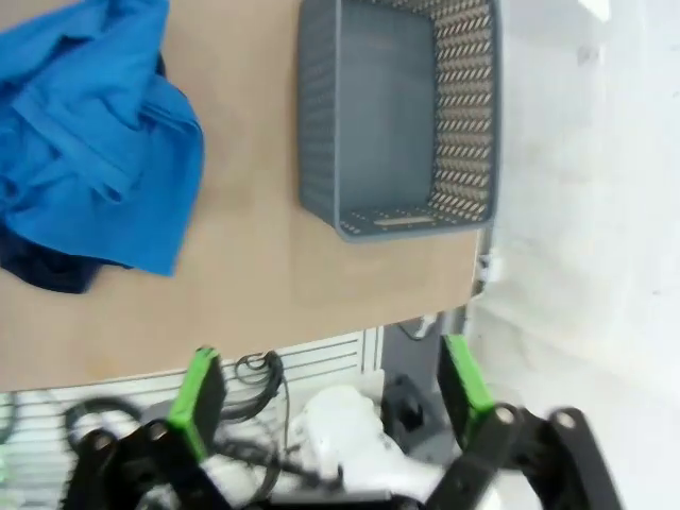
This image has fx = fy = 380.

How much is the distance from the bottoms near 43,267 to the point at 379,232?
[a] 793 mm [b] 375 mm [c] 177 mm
[b]
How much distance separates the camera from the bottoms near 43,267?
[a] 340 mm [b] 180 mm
[a]
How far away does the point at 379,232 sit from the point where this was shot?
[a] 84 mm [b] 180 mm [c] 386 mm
[c]
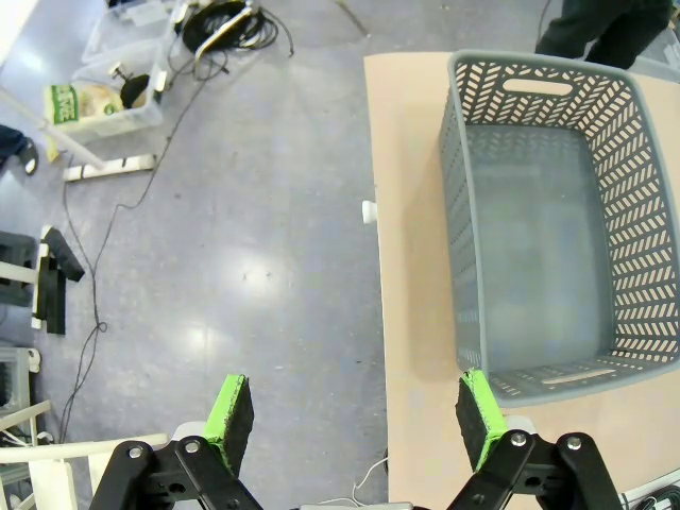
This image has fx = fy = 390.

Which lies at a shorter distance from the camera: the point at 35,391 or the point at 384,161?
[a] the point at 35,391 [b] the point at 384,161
[b]
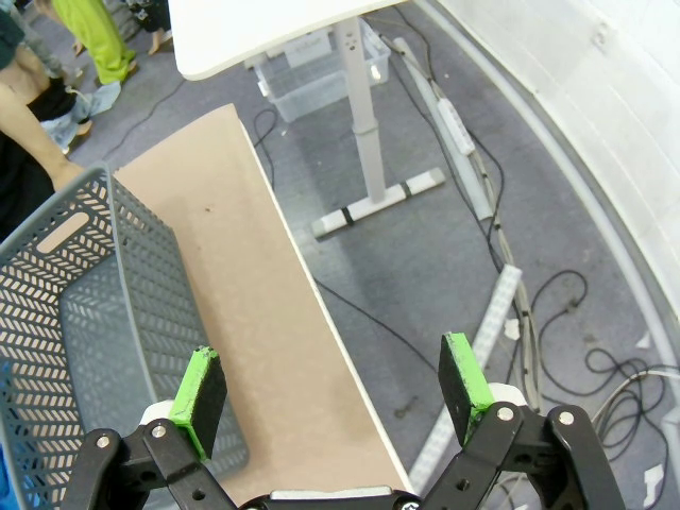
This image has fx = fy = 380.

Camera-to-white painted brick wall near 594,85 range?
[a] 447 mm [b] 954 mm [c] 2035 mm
[b]
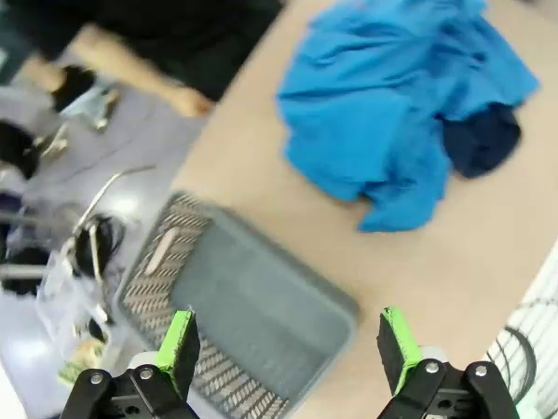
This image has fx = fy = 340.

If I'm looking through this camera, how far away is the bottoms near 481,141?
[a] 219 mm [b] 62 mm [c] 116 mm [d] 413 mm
[d]
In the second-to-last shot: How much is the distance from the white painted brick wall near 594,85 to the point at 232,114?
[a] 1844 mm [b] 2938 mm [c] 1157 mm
[c]
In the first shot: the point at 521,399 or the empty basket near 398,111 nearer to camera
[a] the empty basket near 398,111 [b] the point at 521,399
[a]
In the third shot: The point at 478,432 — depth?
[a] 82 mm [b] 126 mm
[a]
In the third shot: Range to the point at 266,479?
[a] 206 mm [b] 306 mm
[b]
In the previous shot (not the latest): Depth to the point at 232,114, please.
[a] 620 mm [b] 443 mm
[b]
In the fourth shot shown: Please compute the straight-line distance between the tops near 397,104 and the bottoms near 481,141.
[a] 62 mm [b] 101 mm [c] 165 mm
[c]
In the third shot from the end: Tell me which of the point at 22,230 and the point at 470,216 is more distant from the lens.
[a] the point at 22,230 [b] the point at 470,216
[a]
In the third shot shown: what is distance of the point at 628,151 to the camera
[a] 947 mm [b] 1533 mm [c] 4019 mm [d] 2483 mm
[a]
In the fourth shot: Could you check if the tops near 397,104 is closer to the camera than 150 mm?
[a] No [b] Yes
[a]
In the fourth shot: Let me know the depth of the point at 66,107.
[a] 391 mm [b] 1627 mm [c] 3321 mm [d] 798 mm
[b]
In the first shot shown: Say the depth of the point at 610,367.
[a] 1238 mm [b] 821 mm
[a]
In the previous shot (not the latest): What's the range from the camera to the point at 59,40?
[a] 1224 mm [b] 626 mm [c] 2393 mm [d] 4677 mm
[c]
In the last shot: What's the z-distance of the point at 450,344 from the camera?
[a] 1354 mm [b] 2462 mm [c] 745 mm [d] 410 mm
[d]
